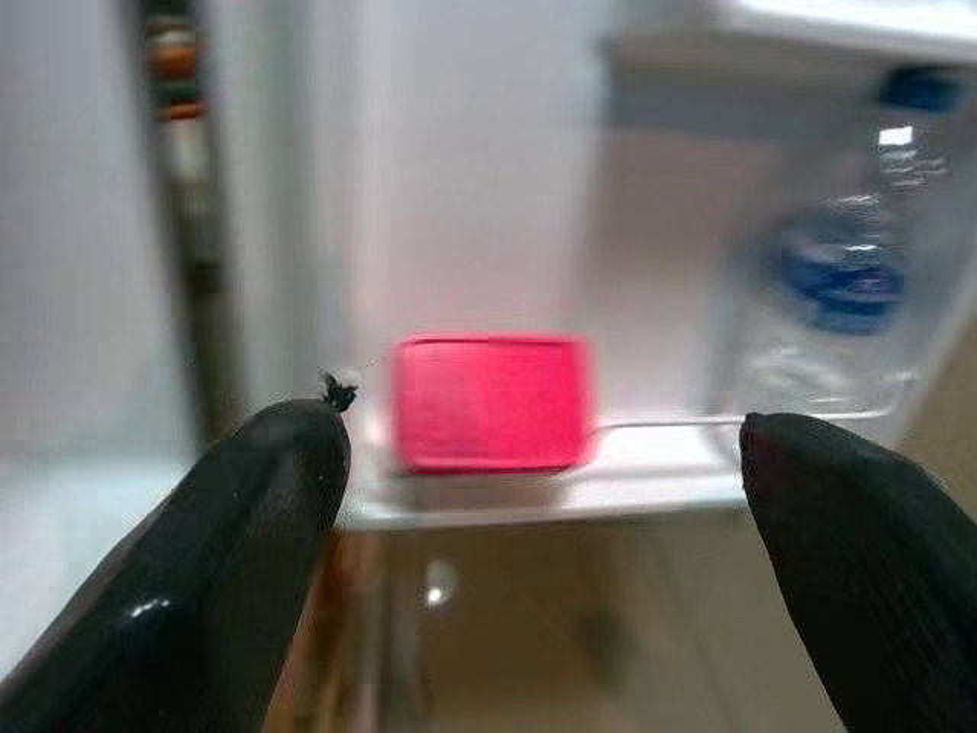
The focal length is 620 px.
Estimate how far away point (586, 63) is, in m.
0.227
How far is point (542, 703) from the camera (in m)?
0.900
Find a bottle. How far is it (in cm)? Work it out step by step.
Location: (832, 289)
Edge pixels: (772, 226), (908, 259)
Size in the image = sqrt((908 - 772)**2 + (259 - 226)**2) = 140 px
Physical size ~ 5.9 cm
Distance = focal length * physical size / size in the image = 620 * 5.9 / 140 = 26.1 cm
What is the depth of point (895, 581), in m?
0.064
